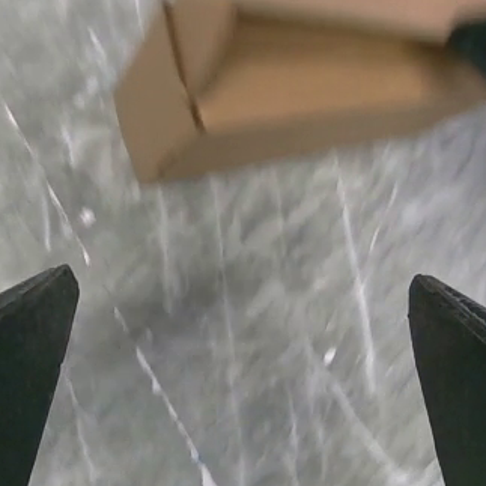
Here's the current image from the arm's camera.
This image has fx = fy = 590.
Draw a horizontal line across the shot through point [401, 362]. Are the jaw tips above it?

Yes.

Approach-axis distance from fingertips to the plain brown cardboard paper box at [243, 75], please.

Around 9.3 centimeters.

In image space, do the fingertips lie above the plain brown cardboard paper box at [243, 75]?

No.

